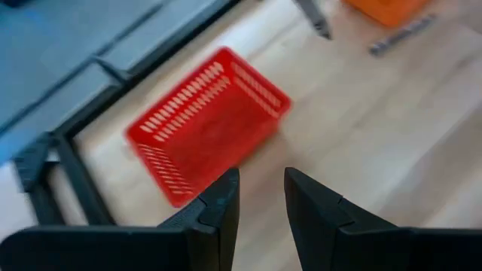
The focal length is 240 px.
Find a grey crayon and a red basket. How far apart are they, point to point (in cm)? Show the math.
Grey crayon: pixel (379, 48), depth ≈ 29.7 cm
Red basket: pixel (205, 126), depth ≈ 31.0 cm
Difference across the image ≈ 23.5 cm
Depth difference = 31.0 − 29.7 = 1.3 cm
Distance = √(difference across the image² + depth difference²) = √(23.5² + 1.3²) = 23.5 cm
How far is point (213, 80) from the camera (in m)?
0.299
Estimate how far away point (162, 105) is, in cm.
27.5
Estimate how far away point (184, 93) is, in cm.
28.4
